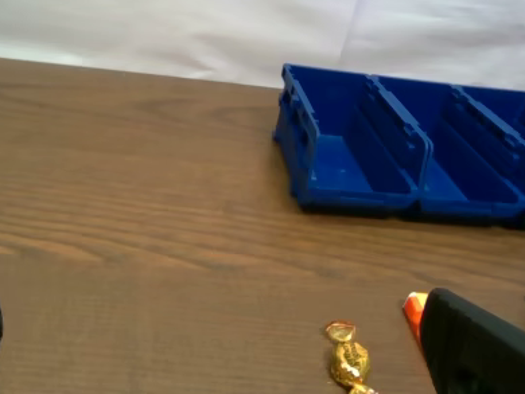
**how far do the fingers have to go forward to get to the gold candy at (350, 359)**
11.4 cm

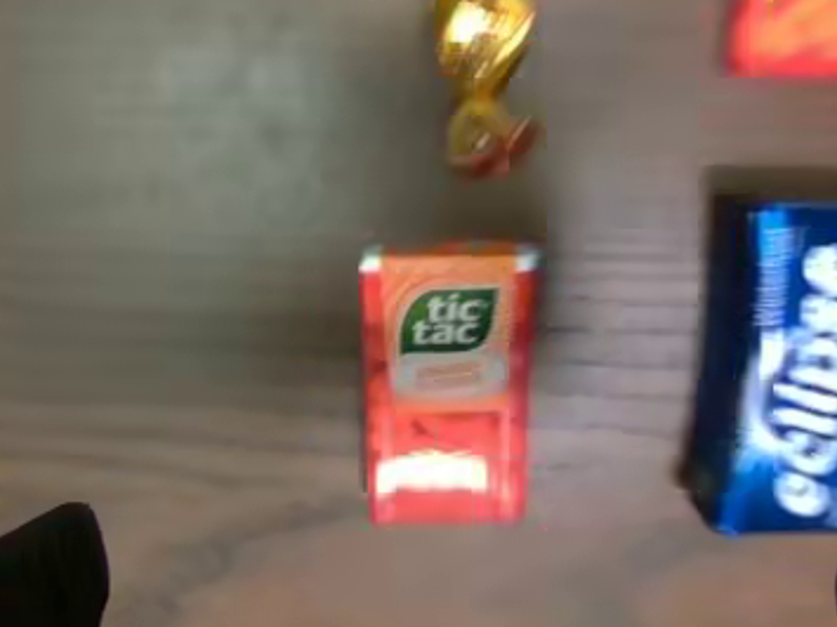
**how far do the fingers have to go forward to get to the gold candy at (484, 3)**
10.6 cm

